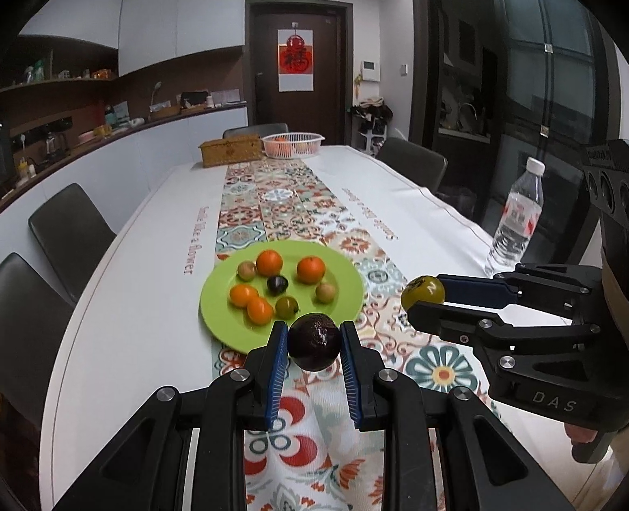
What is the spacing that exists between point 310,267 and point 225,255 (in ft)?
0.56

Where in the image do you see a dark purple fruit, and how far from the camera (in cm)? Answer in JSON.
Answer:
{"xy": [314, 343], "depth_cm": 10.6}

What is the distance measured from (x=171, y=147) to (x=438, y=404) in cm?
208.6

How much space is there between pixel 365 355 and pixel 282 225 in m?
0.43

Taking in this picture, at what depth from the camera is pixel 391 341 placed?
0.28 meters

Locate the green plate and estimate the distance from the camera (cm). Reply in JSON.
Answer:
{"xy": [219, 314], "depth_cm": 29.2}

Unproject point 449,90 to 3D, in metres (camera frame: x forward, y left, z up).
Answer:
(2.040, -1.505, 1.868)

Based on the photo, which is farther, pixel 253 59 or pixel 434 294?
pixel 253 59

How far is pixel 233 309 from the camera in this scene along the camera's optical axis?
0.31 m

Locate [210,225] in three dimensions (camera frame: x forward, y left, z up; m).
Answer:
(0.511, 0.227, 0.067)

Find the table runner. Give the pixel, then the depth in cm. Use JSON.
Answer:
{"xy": [398, 349], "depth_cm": 26.7}

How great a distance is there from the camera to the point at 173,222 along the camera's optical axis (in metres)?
0.54

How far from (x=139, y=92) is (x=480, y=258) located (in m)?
2.48

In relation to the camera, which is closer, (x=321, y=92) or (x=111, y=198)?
(x=111, y=198)

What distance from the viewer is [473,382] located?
21.8 cm

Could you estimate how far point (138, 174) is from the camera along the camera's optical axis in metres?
1.42

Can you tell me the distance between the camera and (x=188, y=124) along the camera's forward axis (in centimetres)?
152.5

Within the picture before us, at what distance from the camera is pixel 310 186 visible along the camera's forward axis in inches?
27.05

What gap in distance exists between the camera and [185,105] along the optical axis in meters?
1.55

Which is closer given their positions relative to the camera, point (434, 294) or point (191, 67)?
point (434, 294)
